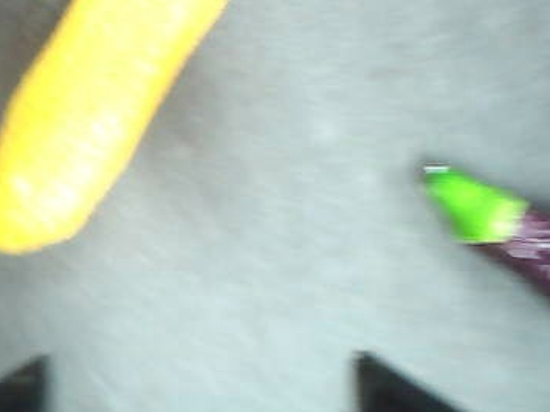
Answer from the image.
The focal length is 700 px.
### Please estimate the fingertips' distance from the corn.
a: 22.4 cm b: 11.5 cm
b

